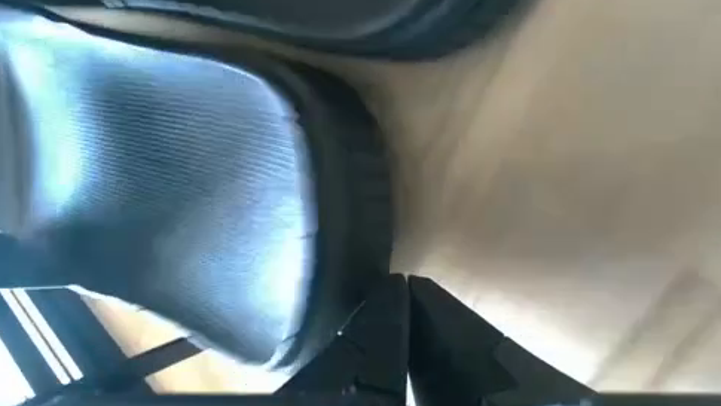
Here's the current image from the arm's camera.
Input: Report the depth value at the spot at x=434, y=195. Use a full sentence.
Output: Looking through the camera, the spot at x=434, y=195 is about 11.7cm away.
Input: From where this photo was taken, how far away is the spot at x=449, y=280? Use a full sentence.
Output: The spot at x=449, y=280 appears at a camera distance of 11.8cm.
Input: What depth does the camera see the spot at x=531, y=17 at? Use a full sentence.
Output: The distance from the camera to the spot at x=531, y=17 is 9.8cm.
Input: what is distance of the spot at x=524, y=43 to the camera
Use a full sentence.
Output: The estimated depth of the spot at x=524, y=43 from the camera is 9.9cm.
